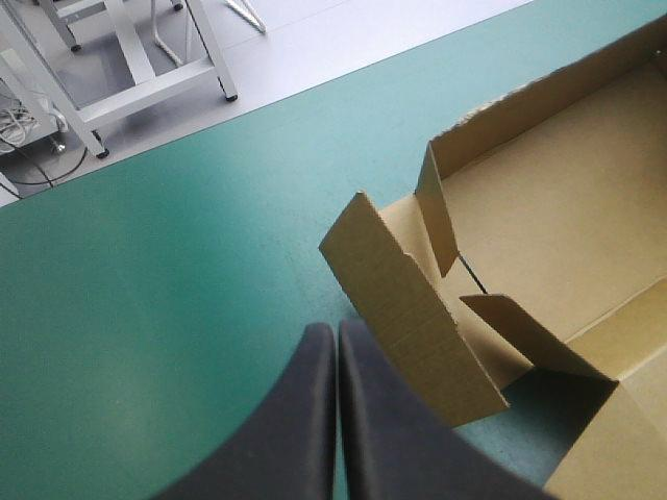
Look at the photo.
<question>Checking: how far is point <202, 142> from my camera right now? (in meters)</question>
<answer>about 0.678 m</answer>
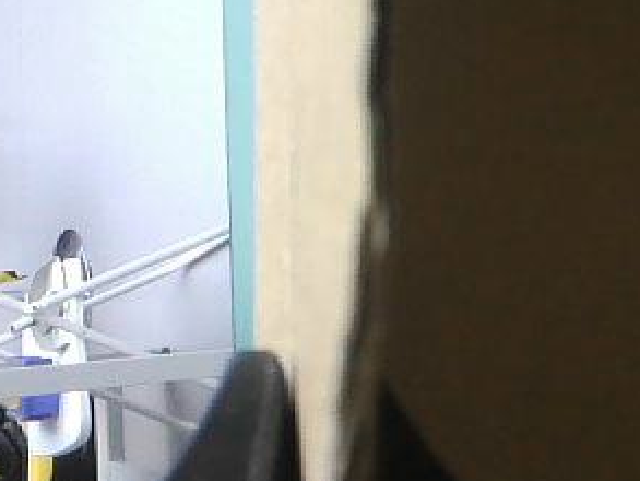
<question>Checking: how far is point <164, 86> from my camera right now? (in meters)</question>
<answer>about 2.365 m</answer>
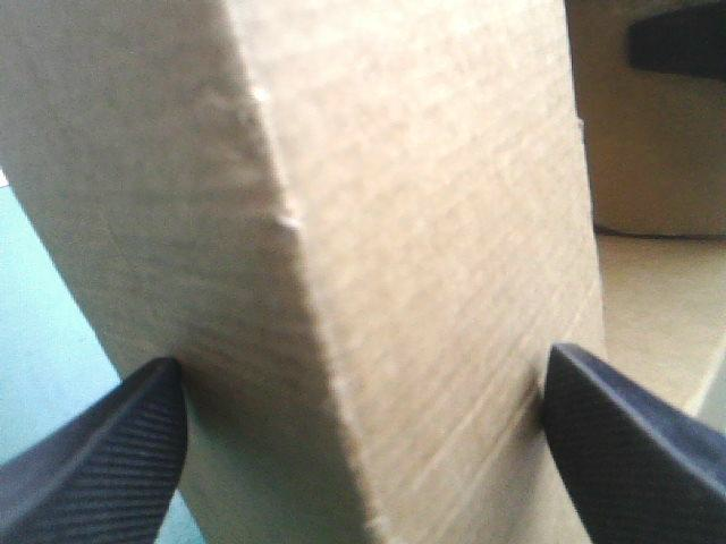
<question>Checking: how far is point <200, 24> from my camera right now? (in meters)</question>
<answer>about 0.068 m</answer>
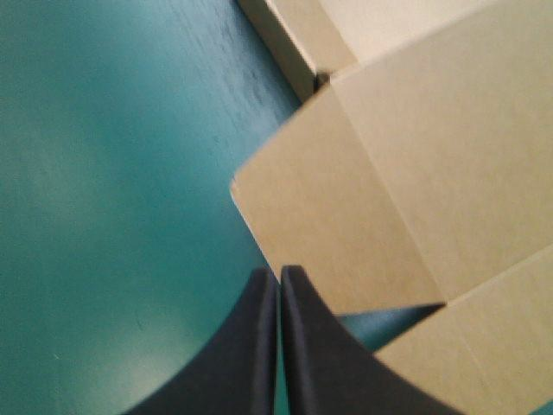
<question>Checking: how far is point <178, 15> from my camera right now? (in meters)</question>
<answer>about 0.410 m</answer>
